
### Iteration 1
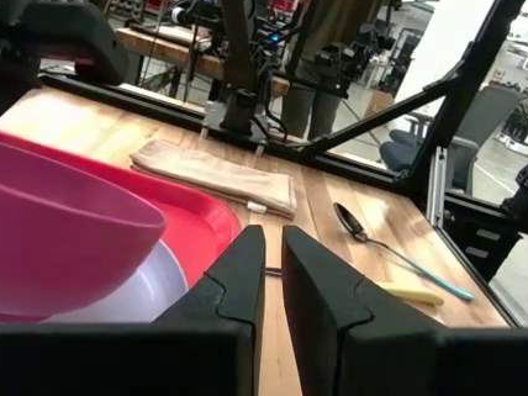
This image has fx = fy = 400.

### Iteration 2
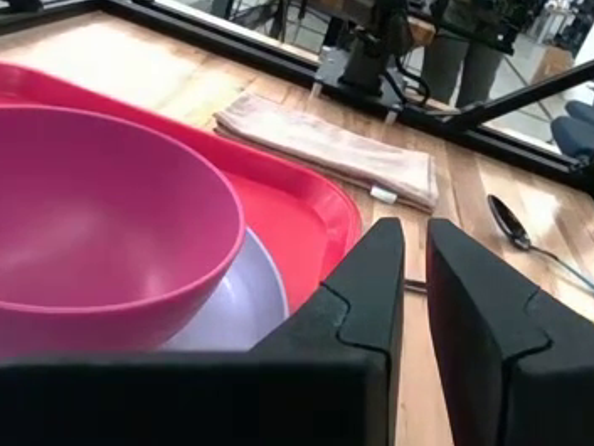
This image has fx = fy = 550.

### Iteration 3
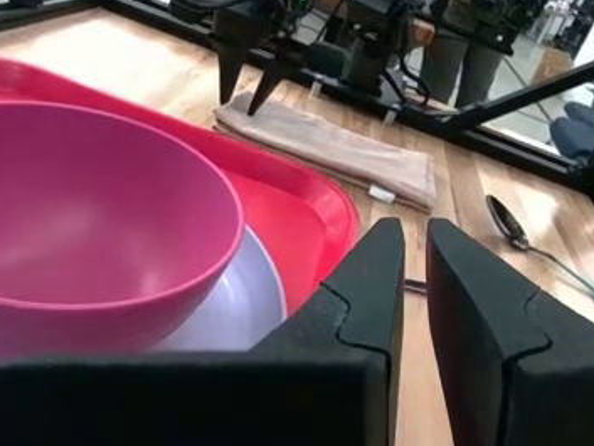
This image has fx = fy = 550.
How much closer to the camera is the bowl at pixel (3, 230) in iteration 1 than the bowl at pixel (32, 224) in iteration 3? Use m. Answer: 0.119 m
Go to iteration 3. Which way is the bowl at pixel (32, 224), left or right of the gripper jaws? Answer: left
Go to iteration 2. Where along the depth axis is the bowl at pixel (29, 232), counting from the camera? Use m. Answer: 0.283 m
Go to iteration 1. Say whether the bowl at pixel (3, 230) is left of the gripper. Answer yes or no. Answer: yes
